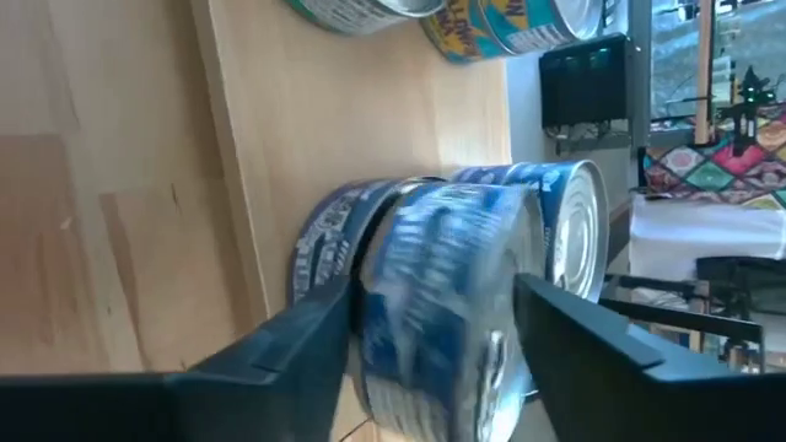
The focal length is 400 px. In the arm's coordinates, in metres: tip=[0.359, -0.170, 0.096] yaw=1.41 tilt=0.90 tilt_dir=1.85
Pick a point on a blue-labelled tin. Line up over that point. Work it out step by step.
Blue-labelled tin: pixel (337, 226)
Spot straight below the gripper: (439, 290)
Error right in the image ~ -0.002 m
Error up in the image ~ 0.016 m
Image right, in the arm's axes = (cos(yaw), sin(yaw)) = (cos(1.41), sin(1.41)) = (0.160, 0.987)
Image up, in the arm's axes = (-sin(yaw), cos(yaw)) = (-0.987, 0.160)
Move = error right * image right + error up * image up = -0.002 * (0.160, 0.987) + 0.016 * (-0.987, 0.160) = (-0.016, 0.001) m
Goal = tip + move = (0.359, -0.170) + (-0.016, 0.001) = (0.343, -0.169) m
Distance to move = sqrt((-0.016)**2 + 0.001**2) = 0.016 m
Already lined up (within 0.02 m)? 0.016 < 0.02, so yes
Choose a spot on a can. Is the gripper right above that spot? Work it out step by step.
Can: pixel (443, 367)
Spot straight below the gripper: (439, 290)
Error right in the image ~ -0.007 m
Error up in the image ~ -0.018 m
Image right, in the arm's axes = (cos(yaw), sin(yaw)) = (cos(1.41), sin(1.41)) = (0.160, 0.987)
Image up, in the arm's axes = (-sin(yaw), cos(yaw)) = (-0.987, 0.160)
Move = error right * image right + error up * image up = -0.007 * (0.160, 0.987) + (-0.018) * (-0.987, 0.160) = (0.017, -0.010) m
Goal = tip + move = (0.359, -0.170) + (0.017, -0.010) = (0.376, -0.180) m
Distance to move = sqrt(0.017**2 + (-0.010)**2) = 0.01972 m
Lined up (within 0.02 m)? 0.01972 < 0.02, so yes
